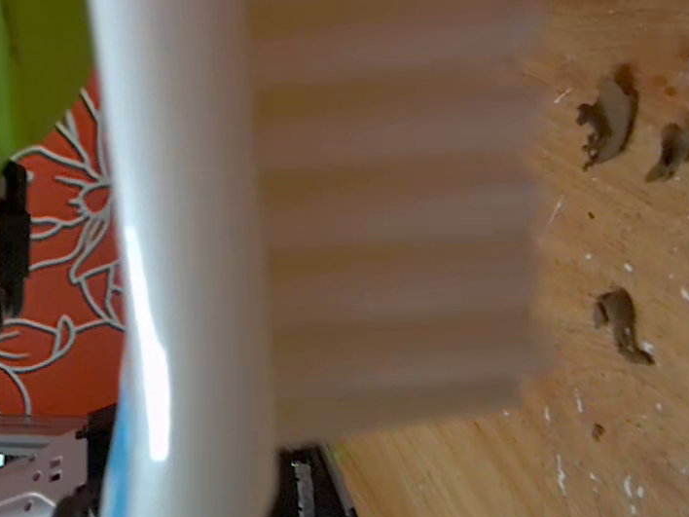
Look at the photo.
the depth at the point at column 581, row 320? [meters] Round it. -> Maybe 0.27 meters.
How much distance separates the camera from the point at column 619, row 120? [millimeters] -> The camera is 252 millimeters from the point at column 619, row 120.
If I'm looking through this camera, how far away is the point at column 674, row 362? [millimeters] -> That's 239 millimeters.
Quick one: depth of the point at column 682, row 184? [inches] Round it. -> About 9 inches.
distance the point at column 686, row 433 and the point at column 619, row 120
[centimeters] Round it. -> Somewhere around 9 centimeters.
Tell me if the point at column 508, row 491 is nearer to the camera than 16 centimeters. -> no
